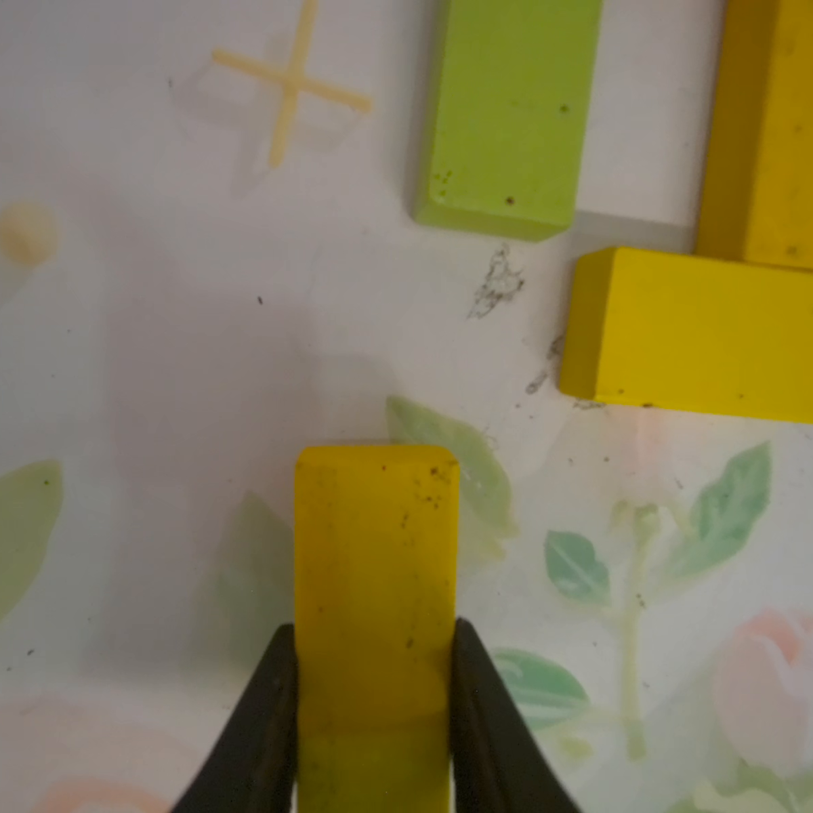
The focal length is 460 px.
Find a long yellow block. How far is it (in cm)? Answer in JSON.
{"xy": [697, 334], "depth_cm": 9.5}
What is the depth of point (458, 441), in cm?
10.7
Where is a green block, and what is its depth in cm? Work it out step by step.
Pixel: (516, 49)
Endpoints: (430, 103), (585, 122)
Span in the image = √((585 − 430)² + (122 − 103)²) = 156 px
Physical span ≈ 3.1 cm
Depth = focal length × physical span / span in the image = 460 × 3.1 / 156 = 9.1 cm
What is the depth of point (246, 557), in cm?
10.6
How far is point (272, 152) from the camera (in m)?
0.098
